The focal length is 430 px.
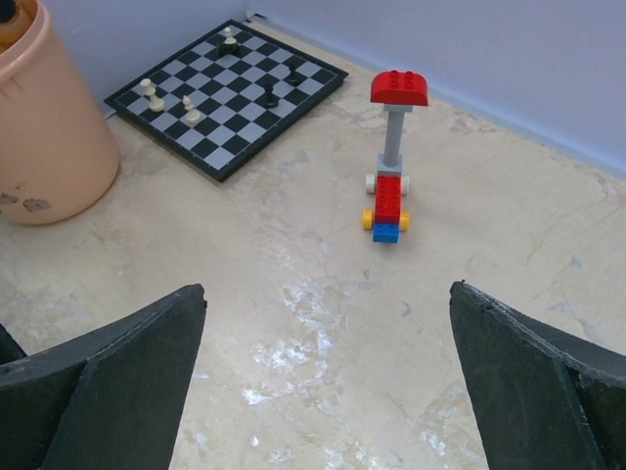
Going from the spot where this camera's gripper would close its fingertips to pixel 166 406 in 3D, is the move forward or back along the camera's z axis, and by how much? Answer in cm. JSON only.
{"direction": "back", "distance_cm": 3.4}

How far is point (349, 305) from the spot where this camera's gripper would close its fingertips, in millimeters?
391

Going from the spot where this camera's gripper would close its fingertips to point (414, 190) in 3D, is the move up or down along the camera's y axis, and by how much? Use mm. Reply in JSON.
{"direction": "up", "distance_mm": 94}

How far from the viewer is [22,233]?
64.4 centimetres

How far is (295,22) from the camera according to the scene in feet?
2.92

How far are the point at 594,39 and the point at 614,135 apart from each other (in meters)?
0.15

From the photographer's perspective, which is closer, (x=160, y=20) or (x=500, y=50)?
(x=500, y=50)

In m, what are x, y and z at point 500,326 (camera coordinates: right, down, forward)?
(0.048, 0.023, 0.105)

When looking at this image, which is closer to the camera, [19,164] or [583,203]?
[19,164]

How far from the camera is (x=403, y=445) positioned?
437 millimetres

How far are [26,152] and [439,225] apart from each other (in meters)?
0.54

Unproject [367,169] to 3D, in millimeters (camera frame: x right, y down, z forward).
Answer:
(84, -100, 655)

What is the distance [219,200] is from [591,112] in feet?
1.85

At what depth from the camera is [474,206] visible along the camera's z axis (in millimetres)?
599

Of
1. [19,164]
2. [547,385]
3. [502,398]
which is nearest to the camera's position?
[547,385]

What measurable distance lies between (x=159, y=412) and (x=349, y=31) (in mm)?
835

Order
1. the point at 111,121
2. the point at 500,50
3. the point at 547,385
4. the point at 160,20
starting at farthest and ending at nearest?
the point at 160,20 > the point at 111,121 > the point at 500,50 > the point at 547,385

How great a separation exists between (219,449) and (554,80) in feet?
2.18

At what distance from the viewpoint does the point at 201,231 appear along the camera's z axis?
0.62 metres

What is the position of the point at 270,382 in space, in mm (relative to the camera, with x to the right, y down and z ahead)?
(-49, 169, 488)

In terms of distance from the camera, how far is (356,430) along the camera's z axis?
45.0cm

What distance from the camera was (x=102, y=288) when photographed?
578mm

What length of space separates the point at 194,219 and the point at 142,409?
1.810ft

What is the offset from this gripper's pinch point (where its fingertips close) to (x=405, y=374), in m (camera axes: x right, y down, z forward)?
(0.102, 0.131, 0.330)

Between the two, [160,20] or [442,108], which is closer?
[442,108]

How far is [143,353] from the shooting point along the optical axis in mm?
98

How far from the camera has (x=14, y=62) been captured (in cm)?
47.2
